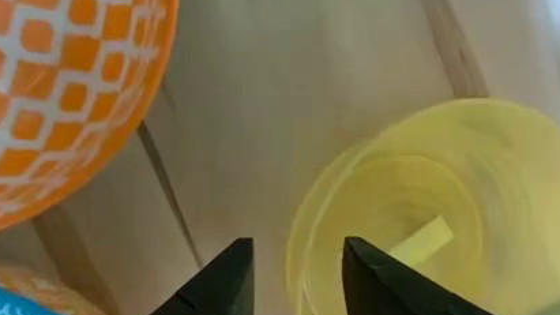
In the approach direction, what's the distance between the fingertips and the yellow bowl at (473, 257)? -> Roughly 8 cm
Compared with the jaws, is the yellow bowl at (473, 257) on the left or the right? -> Right
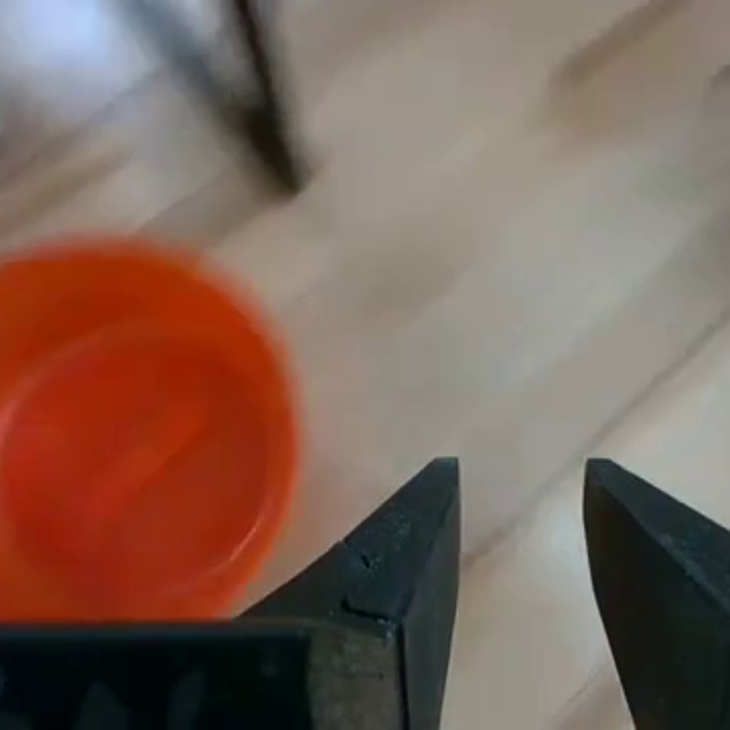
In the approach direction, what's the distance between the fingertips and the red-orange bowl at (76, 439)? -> Roughly 10 cm
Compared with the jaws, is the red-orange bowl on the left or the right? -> Left
